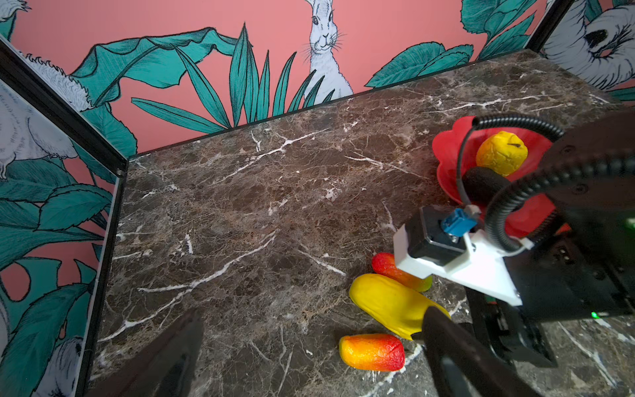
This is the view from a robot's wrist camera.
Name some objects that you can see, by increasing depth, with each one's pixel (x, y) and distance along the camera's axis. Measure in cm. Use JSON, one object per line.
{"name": "red orange mango", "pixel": [379, 352], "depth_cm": 26.8}
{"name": "yellow fruit", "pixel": [400, 308], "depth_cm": 27.3}

